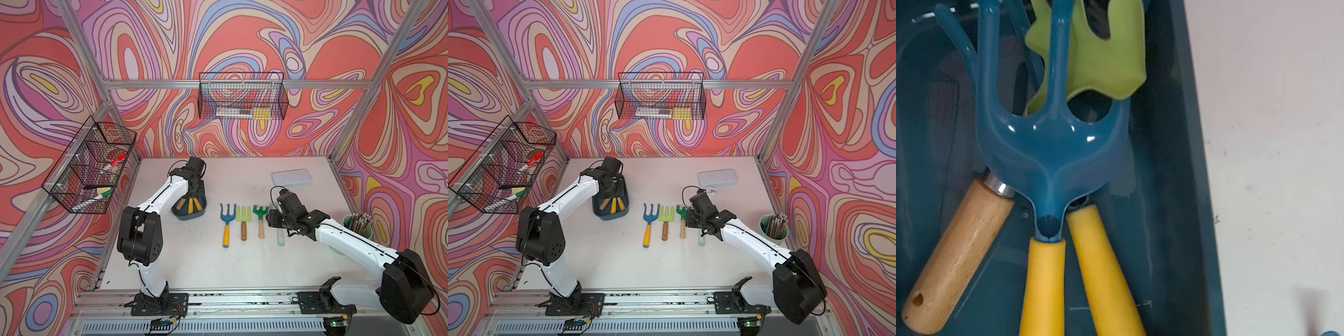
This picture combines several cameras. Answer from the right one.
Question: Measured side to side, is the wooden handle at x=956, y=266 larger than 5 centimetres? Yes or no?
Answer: No

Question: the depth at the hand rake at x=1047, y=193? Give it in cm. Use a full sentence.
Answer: In this image, the depth of the hand rake at x=1047, y=193 is roughly 17 centimetres.

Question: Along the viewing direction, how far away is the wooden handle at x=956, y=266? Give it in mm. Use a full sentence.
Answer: The estimated depth of the wooden handle at x=956, y=266 from the camera is 189 millimetres.

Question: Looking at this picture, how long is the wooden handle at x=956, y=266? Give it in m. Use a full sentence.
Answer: Measured along its longest side, the wooden handle at x=956, y=266 is about 0.08 metres.

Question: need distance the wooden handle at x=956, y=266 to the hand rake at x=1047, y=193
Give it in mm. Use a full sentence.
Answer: From the wooden handle at x=956, y=266 to the hand rake at x=1047, y=193 it is 64 millimetres.

